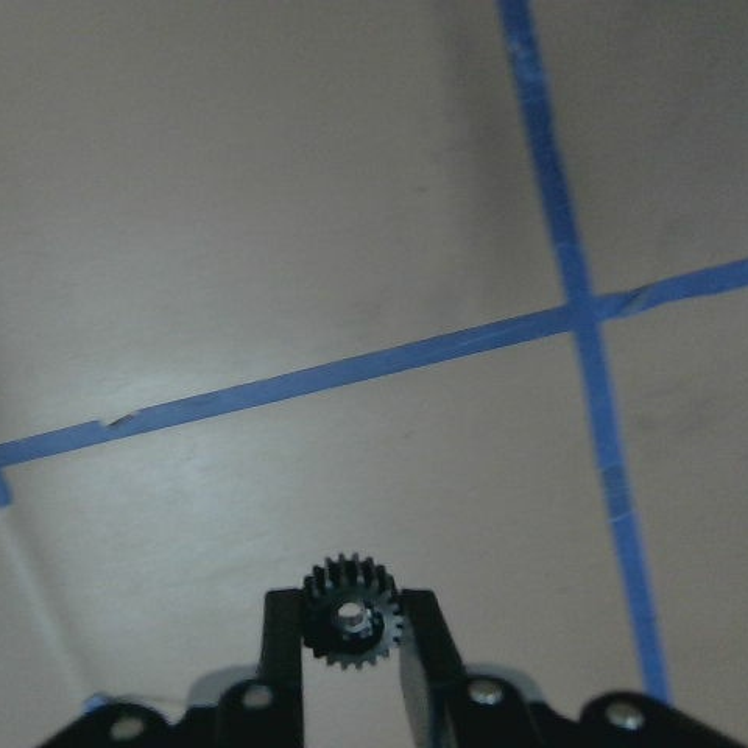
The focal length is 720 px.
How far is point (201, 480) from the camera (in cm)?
29.8
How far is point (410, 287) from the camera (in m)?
0.267
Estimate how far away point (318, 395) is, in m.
0.283
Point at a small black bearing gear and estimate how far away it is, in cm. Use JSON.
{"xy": [352, 622], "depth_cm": 15.4}
